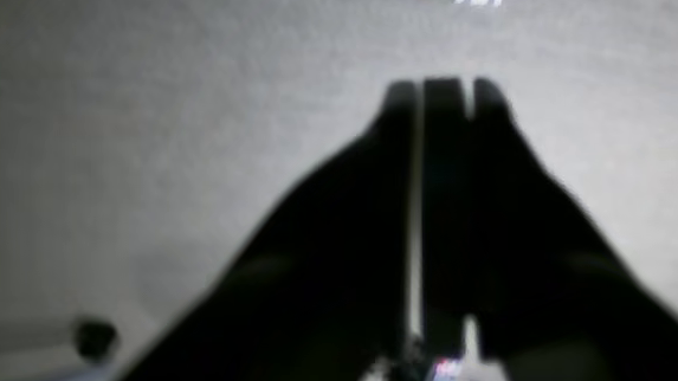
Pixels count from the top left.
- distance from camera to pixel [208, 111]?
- 23.4 inches.
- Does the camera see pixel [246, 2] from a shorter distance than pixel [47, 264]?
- Yes.
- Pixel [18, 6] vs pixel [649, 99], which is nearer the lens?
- Pixel [18, 6].
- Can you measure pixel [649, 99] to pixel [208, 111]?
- 16.9 inches.
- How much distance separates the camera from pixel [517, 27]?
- 22.2 inches.
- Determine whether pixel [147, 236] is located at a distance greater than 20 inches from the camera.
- Yes.
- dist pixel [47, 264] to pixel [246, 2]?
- 14.7 inches.
